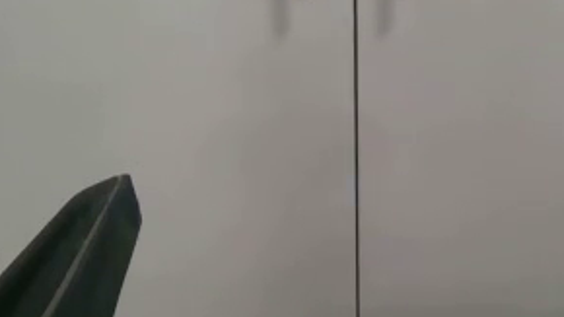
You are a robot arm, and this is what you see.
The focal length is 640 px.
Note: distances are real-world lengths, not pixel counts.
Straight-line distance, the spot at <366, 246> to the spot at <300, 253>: 3 inches.
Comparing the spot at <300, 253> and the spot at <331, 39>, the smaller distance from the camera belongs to the spot at <331, 39>.
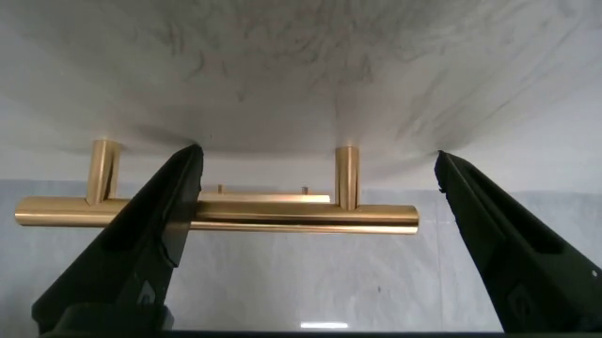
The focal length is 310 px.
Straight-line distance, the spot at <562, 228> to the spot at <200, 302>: 25 inches.
